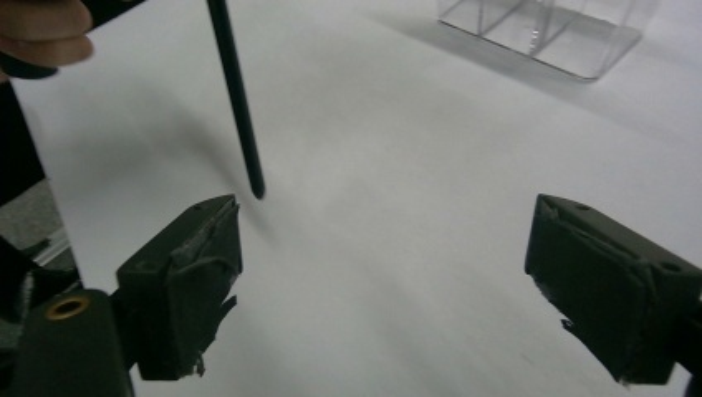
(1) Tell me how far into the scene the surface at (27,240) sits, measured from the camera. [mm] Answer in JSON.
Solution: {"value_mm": 1283}
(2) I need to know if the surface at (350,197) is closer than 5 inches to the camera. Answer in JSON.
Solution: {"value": false}
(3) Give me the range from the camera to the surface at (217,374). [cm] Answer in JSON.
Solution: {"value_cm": 17.7}
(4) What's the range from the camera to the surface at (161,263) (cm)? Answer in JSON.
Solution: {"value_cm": 6.8}
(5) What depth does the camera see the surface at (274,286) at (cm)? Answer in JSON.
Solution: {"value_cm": 19.5}
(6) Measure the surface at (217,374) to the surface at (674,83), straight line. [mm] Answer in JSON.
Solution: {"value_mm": 299}
